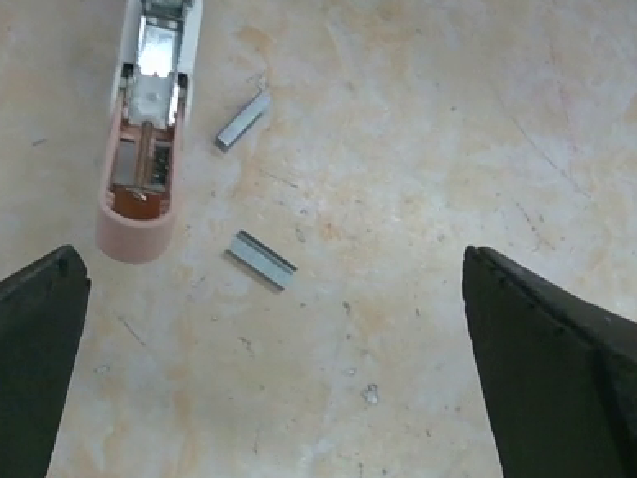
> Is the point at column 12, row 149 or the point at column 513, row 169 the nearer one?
The point at column 12, row 149, by the look of it.
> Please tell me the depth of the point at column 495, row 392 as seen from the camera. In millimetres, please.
It's about 133 mm away.
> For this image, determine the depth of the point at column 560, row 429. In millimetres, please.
Depth: 104 mm.
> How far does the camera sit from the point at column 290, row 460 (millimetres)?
The depth is 309 mm.
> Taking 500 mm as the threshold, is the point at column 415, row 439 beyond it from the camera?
nope
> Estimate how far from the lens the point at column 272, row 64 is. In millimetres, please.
The point at column 272, row 64 sits about 345 mm away.
